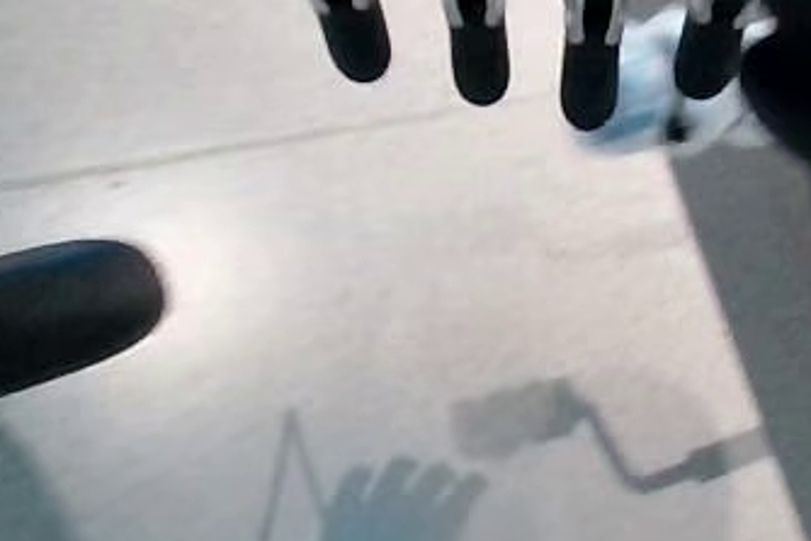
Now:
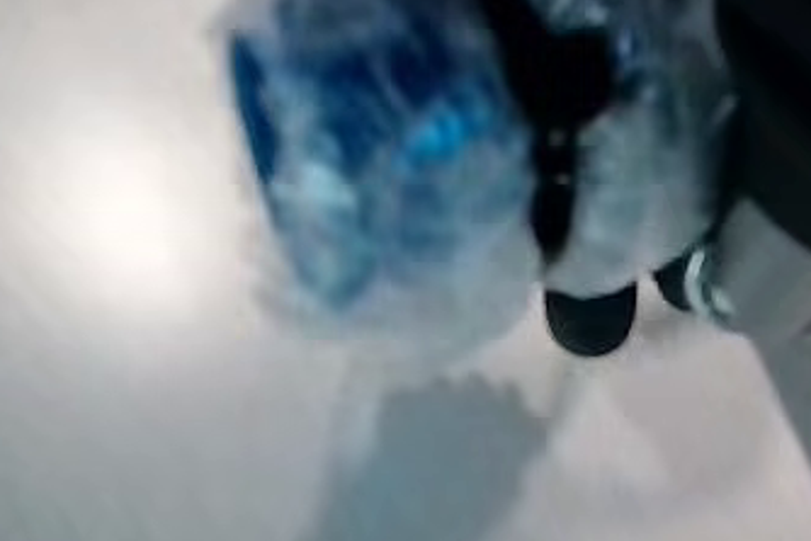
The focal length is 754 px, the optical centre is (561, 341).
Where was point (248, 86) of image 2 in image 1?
moved
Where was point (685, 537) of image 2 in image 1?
out of view
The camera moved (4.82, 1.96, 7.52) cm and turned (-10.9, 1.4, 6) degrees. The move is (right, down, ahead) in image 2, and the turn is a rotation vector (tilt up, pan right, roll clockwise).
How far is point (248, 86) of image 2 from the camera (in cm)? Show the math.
Same point in image 1: it moved, so can't triangulate
Depth ≈ 11.0 cm
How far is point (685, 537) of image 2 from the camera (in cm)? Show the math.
Same point in image 1: out of view, so can't triangulate
Depth ≈ 48.8 cm
